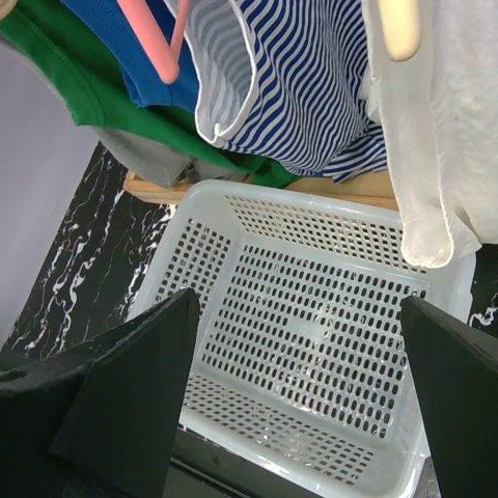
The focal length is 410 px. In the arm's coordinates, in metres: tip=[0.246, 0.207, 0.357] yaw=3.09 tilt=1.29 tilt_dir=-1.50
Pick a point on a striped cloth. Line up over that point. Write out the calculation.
Striped cloth: at (280, 64)
Spot straight below the gripper: (415, 381)
Gap right in the picture: about -0.034 m
Gap up in the picture: about 0.189 m
Picture right, in the arm's axes = (cos(yaw), sin(yaw)) = (cos(3.09), sin(3.09)) = (-0.999, 0.052)
Picture up, in the arm's axes = (-sin(yaw), cos(yaw)) = (-0.052, -0.999)
Move = gap right * picture right + gap up * picture up = -0.034 * (-0.999, 0.052) + 0.189 * (-0.052, -0.999) = (0.024, -0.191) m
New position = tip + move = (0.246, 0.207) + (0.024, -0.191) = (0.270, 0.016) m
Length of the move = sqrt(0.024^2 + (-0.191)^2) = 0.193 m
Already lined up (within 0.02 m)? 0.193 >= 0.02, so no
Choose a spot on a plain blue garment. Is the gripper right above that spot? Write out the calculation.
Plain blue garment: at (103, 16)
Spot straight below the gripper: (415, 381)
Gap right in the picture: about -0.139 m
Gap up in the picture: about 0.215 m
Picture right, in the arm's axes = (cos(yaw), sin(yaw)) = (cos(3.09), sin(3.09)) = (-0.999, 0.052)
Picture up, in the arm's axes = (-sin(yaw), cos(yaw)) = (-0.052, -0.999)
Move = gap right * picture right + gap up * picture up = -0.139 * (-0.999, 0.052) + 0.215 * (-0.052, -0.999) = (0.128, -0.222) m
New position = tip + move = (0.246, 0.207) + (0.128, -0.222) = (0.374, -0.015) m
Length of the move = sqrt(0.128^2 + (-0.222)^2) = 0.256 m
Lined up (within 0.02 m)? 0.256 >= 0.02, so no
